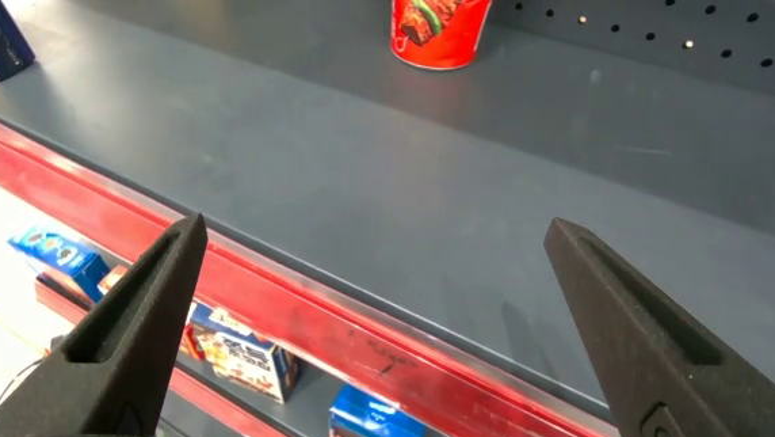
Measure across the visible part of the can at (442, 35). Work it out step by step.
Real span ≈ 6.5 cm
Edges: (390, 35), (480, 35)
Apparent span = 480 − 390 = 90 px
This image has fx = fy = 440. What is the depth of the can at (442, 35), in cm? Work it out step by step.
Depth = focal length × real span / apparent span = 440 × 6.5 / 90 = 31.8 cm
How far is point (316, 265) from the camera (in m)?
0.223
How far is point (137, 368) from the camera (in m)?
0.083
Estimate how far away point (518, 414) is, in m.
0.189
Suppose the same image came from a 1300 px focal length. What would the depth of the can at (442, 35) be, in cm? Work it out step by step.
Depth = focal length × real span / apparent span = 1300 × 6.5 / 90 = 93.9 cm
